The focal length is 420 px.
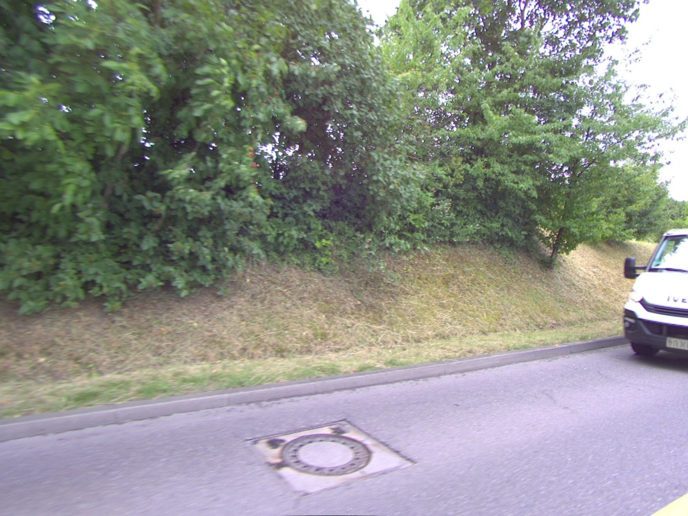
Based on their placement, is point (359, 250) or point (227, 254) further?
point (359, 250)

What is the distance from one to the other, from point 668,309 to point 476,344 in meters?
3.17

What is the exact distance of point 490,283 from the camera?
399 inches

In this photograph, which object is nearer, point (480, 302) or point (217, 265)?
point (217, 265)

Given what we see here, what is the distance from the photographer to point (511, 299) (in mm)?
9842

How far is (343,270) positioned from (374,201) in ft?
4.74

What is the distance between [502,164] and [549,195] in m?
2.98

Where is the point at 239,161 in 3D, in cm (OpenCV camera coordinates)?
(-138, -123, 555)

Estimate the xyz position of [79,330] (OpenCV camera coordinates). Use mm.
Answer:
(-3305, 864, 5214)

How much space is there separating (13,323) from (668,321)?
947 cm

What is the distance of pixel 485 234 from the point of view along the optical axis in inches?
456

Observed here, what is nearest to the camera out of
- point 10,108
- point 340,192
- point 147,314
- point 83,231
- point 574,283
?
point 10,108

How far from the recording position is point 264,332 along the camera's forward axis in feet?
20.7

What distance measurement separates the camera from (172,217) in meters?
5.78

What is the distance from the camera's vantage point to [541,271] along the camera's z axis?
11.7 meters

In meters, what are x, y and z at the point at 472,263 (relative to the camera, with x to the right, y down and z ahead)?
(3.16, 0.14, 10.47)

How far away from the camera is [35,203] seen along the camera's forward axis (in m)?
4.84

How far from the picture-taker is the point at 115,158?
5802 mm

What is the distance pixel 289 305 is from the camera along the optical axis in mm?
6980

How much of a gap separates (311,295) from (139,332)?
2.85 meters

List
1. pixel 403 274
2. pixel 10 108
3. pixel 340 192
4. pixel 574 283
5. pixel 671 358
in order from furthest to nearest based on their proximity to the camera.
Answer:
1. pixel 574 283
2. pixel 340 192
3. pixel 403 274
4. pixel 671 358
5. pixel 10 108

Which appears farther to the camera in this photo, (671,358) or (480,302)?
(480,302)

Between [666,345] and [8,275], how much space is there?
1032cm
